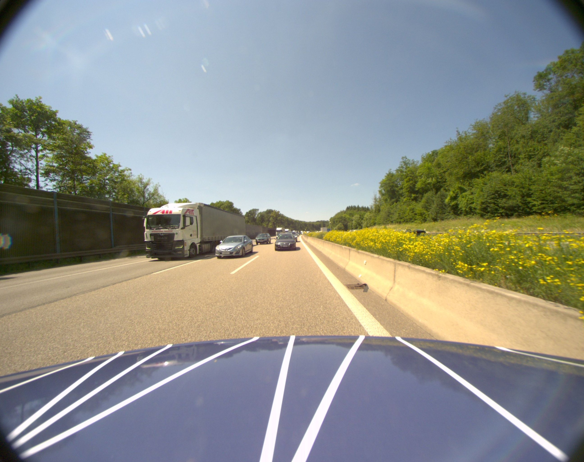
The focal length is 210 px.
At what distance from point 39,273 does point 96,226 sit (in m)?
6.87

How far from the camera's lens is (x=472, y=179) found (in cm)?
3663

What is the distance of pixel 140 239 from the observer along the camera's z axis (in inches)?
815

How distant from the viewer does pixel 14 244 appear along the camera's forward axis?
1145 cm

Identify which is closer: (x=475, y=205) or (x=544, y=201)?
(x=544, y=201)

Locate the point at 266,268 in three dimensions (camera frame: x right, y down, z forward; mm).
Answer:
(-1252, 1641, 9674)

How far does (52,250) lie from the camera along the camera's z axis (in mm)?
13184

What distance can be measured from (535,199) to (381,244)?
107ft

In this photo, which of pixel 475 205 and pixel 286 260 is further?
pixel 475 205

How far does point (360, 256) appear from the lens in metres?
6.42

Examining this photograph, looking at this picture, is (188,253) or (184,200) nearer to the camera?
(188,253)

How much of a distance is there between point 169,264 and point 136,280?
13.6 ft

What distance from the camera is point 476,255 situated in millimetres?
3184

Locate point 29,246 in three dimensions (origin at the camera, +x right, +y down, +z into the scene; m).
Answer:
(-15.50, 0.80, 12.06)

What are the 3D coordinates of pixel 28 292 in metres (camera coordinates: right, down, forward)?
(-8.64, 1.94, 6.71)

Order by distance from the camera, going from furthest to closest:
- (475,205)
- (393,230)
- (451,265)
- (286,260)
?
1. (393,230)
2. (475,205)
3. (286,260)
4. (451,265)

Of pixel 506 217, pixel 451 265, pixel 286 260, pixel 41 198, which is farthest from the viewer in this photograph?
pixel 506 217

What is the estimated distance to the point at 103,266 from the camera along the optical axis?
12348 mm

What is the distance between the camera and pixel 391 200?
65602mm

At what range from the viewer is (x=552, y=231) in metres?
18.2

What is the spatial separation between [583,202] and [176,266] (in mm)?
36050

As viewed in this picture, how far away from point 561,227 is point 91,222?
41.8m

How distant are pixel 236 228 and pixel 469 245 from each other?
23134 mm
